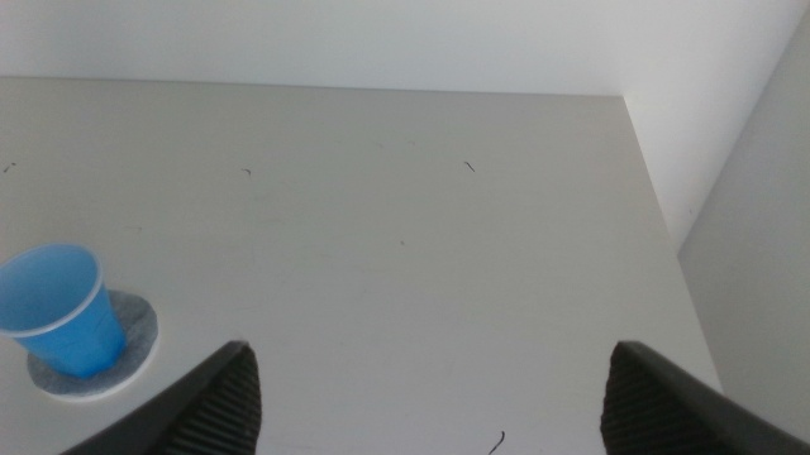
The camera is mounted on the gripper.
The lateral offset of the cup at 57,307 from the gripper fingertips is 23 centimetres to the left.
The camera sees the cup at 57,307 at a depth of 37 centimetres.
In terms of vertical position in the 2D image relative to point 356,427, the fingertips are further up.
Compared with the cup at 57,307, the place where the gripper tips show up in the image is lower.
